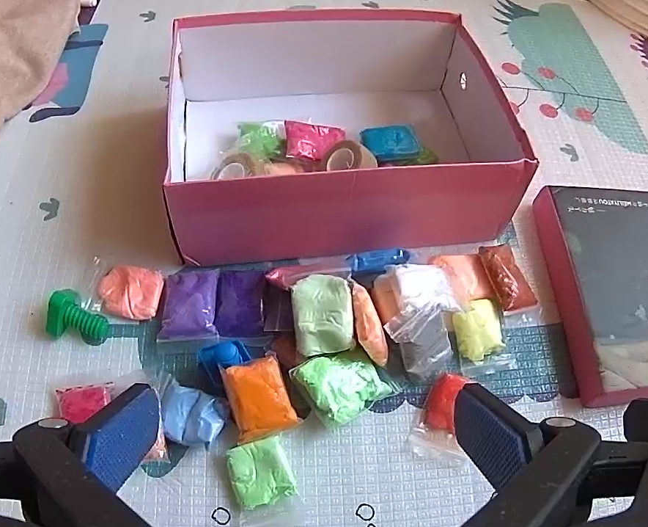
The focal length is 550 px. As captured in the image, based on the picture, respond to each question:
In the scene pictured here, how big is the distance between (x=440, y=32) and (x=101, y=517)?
0.54 m

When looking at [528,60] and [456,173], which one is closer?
[456,173]

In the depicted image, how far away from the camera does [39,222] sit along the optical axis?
465 millimetres

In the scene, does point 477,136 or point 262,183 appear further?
point 477,136

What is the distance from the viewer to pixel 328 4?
668 mm

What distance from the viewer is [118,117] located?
53.9 cm

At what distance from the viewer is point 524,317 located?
45.2cm

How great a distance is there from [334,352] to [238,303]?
8.5cm

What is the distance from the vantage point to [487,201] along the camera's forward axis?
429 millimetres

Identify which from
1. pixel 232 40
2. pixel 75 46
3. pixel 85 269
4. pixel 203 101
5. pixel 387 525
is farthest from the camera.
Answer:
pixel 75 46

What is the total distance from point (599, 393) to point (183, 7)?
0.65m

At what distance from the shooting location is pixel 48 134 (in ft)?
1.71

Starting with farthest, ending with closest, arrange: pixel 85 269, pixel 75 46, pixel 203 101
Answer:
pixel 75 46 > pixel 203 101 > pixel 85 269

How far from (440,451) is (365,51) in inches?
15.04

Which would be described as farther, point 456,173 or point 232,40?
point 232,40

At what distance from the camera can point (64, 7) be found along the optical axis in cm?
59.0

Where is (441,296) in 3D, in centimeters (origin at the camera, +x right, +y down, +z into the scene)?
(8.9, 2.5, 41.1)

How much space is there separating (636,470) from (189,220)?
0.35m

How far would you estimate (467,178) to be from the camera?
0.40 m

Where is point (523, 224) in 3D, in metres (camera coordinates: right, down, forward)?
(0.192, -0.037, 0.502)

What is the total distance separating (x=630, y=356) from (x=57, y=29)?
2.310 ft

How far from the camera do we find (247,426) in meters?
0.37

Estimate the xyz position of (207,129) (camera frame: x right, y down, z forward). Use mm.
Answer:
(-117, -134, 530)
